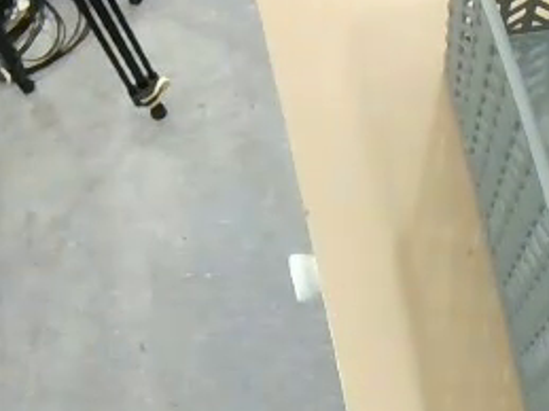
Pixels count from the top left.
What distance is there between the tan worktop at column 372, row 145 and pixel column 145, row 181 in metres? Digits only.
1.05
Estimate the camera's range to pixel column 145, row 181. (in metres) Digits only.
1.40
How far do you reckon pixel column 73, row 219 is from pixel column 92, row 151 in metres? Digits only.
0.14
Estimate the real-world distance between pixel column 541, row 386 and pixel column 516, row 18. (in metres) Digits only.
0.20
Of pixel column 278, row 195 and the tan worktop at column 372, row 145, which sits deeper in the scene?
pixel column 278, row 195
